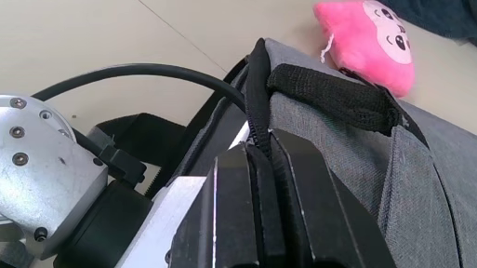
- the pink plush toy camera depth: 29.5 cm
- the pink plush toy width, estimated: 9.1 cm
